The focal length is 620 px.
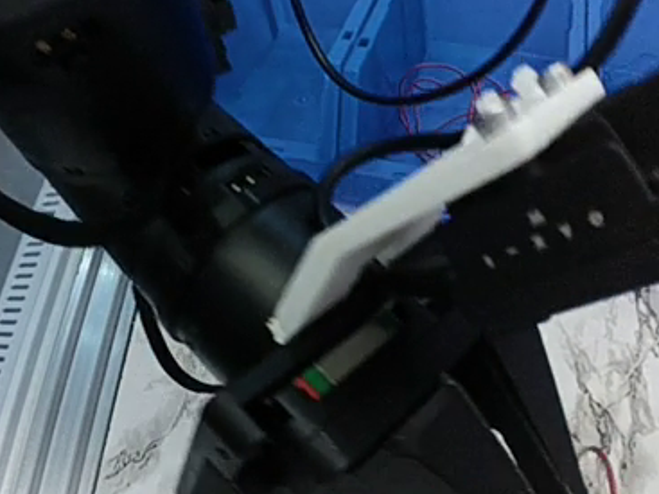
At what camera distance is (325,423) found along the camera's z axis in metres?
0.115

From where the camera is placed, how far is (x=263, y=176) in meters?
0.157

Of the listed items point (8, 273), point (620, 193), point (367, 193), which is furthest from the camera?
point (8, 273)

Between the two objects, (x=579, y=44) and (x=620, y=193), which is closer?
(x=620, y=193)

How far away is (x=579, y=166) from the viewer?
77 mm

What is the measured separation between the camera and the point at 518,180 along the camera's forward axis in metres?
0.085

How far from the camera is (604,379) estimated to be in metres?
0.357

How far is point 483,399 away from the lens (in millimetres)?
145

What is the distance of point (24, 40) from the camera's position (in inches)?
3.57

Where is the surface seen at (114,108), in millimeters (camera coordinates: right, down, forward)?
(-42, -27, 115)

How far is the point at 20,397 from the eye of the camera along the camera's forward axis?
15.56 inches

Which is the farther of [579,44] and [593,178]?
[579,44]

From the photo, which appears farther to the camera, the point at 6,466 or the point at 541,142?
the point at 6,466

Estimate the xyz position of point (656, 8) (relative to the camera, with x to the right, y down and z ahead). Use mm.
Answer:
(282, -196, 451)

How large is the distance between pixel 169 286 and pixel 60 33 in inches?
2.98

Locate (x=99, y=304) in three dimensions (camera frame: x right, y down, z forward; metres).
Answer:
(-0.171, 0.044, 0.439)

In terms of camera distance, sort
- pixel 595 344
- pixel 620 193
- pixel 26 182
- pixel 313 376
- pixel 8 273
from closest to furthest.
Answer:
pixel 620 193 → pixel 313 376 → pixel 595 344 → pixel 8 273 → pixel 26 182

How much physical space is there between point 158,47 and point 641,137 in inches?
3.39

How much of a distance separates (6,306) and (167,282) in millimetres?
366

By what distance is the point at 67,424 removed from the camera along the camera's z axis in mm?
381

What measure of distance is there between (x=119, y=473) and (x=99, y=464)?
1.8 centimetres

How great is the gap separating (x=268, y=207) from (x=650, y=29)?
0.469 metres
